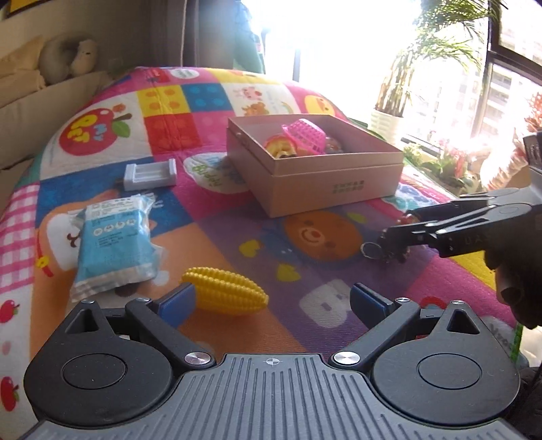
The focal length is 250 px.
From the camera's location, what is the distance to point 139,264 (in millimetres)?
180

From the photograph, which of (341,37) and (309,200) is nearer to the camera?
(309,200)

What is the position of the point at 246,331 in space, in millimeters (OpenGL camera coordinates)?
(-17, -77, -169)

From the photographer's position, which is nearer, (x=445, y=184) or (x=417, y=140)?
(x=445, y=184)

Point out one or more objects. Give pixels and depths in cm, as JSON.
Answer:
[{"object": "yellow toy corn", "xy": [223, 290], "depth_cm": 16.3}]

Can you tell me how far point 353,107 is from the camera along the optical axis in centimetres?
229.0

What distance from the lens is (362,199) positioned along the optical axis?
317 mm

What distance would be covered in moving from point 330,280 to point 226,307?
0.314 ft

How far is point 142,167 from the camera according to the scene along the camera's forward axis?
1.100 feet

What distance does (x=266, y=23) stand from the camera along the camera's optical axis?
2.53m

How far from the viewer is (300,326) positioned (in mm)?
174

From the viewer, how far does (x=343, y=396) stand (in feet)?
0.15

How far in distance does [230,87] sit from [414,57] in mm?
1624

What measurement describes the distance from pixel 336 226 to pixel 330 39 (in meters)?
2.72

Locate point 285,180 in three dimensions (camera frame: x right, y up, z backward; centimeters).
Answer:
(1.5, 4.3, -25.6)

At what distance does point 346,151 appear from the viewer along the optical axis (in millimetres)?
426

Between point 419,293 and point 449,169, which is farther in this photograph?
point 449,169

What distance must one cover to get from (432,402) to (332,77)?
112.71 inches
